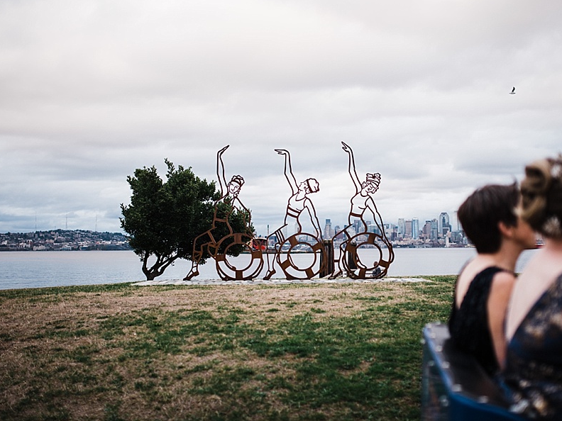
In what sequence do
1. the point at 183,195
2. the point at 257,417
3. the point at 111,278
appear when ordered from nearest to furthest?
the point at 257,417 < the point at 183,195 < the point at 111,278

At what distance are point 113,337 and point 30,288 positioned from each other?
7410 mm

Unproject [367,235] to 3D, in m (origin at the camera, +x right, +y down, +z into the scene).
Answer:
(2.27, 0.66, 14.53)

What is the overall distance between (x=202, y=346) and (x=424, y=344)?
4423 millimetres

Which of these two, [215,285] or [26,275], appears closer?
[215,285]

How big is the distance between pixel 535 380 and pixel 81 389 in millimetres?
4399

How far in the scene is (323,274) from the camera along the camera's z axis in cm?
1516

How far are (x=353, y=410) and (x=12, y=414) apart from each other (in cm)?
271

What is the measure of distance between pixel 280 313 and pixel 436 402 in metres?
6.76

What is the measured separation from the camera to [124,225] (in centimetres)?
2283

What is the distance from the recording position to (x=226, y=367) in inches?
226

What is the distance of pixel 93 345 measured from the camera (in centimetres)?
688

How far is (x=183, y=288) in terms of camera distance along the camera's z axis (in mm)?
12940

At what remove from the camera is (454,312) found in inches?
103

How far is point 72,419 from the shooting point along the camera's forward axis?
174 inches

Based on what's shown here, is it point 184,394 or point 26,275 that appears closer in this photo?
point 184,394

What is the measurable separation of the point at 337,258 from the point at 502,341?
1341cm

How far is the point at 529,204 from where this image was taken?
1.90 m

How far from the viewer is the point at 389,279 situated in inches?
575

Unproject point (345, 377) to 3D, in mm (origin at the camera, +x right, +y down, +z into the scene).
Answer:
(610, 1585, 5306)

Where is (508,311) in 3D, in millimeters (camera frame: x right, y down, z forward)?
(834, 371, 2019)

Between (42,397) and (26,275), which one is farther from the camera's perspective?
(26,275)

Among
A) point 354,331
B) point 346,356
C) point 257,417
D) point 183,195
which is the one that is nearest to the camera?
point 257,417
